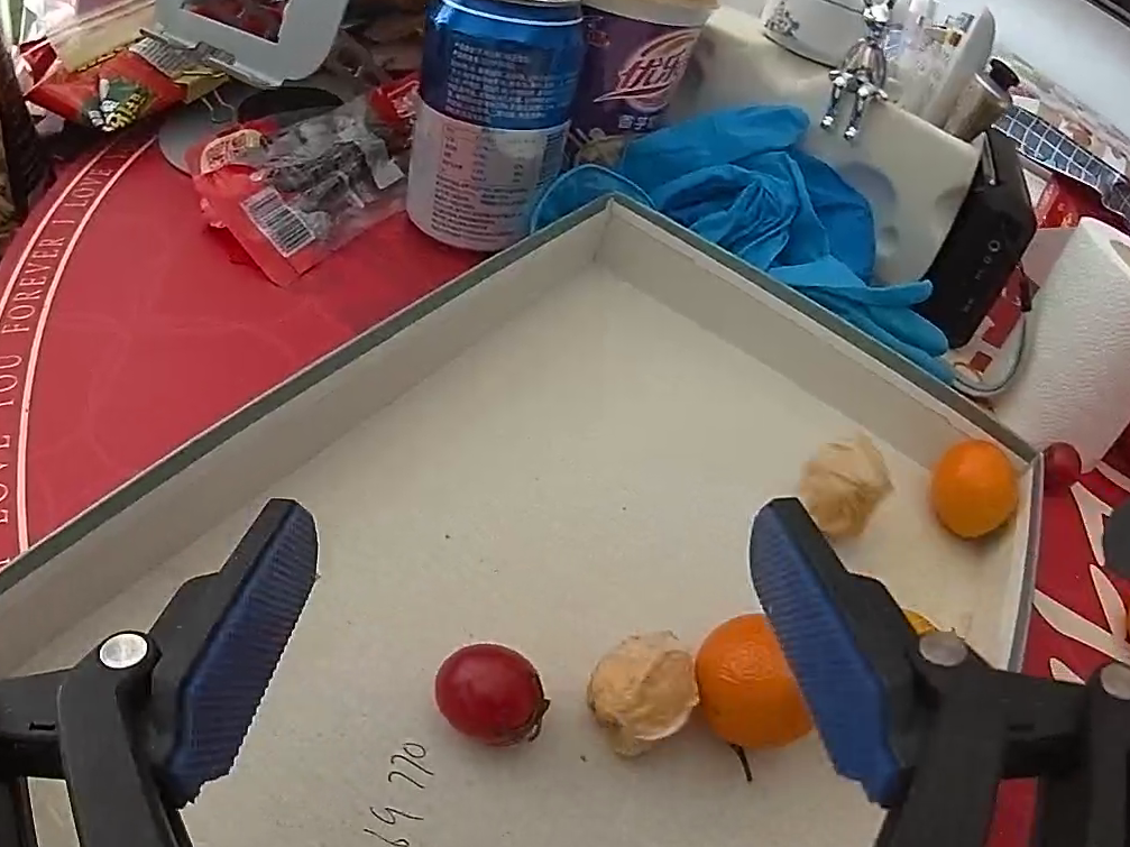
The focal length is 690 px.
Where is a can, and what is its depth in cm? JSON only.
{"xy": [502, 37], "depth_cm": 22.7}
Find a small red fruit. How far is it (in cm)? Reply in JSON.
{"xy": [489, 690], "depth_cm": 13.1}
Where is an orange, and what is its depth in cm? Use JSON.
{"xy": [751, 700], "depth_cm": 13.3}
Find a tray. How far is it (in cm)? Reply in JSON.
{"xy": [545, 462], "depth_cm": 21.0}
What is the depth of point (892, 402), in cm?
23.7
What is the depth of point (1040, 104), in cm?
117.1
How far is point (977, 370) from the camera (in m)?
0.295
